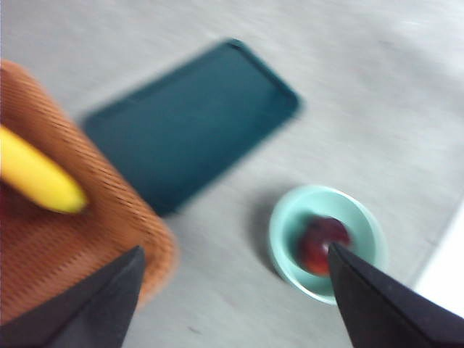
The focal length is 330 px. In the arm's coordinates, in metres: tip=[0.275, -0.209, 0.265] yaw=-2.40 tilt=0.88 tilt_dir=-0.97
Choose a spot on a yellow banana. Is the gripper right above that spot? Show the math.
Yellow banana: at (27, 170)
Where the gripper would land: (201, 321)
Gap right in the picture ≈ -0.169 m
Gap up in the picture ≈ 0.121 m
Picture right, in the arm's axes = (cos(yaw), sin(yaw)) = (cos(-2.40), sin(-2.40)) = (-0.737, -0.675)
Picture up, in the arm's axes = (-sin(yaw), cos(yaw)) = (0.675, -0.737)
Move = gap right · picture right + gap up · picture up = -0.169 · (-0.737, -0.675) + 0.121 · (0.675, -0.737) = (0.206, 0.025) m
New position = tip + move = (0.275, -0.209) + (0.206, 0.025) = (0.481, -0.184) m
Length of the move = √(0.206² + 0.025²) = 0.208 m
Lined up (within 0.02 m)? 0.208 ≥ 0.02, so no
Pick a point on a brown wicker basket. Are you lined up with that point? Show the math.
Brown wicker basket: at (52, 250)
Where the gripper would land: (201, 321)
Gap right in the picture ≈ -0.146 m
Gap up in the picture ≈ 0.059 m
Picture right, in the arm's axes = (cos(yaw), sin(yaw)) = (cos(-2.40), sin(-2.40)) = (-0.737, -0.675)
Picture up, in the arm's axes = (-sin(yaw), cos(yaw)) = (0.675, -0.737)
Move = gap right · picture right + gap up · picture up = -0.146 · (-0.737, -0.675) + 0.059 · (0.675, -0.737) = (0.147, 0.055) m
New position = tip + move = (0.275, -0.209) + (0.147, 0.055) = (0.422, -0.154) m
Length of the move = √(0.147² + 0.055²) = 0.157 m
Lined up (within 0.02 m)? 0.157 ≥ 0.02, so no
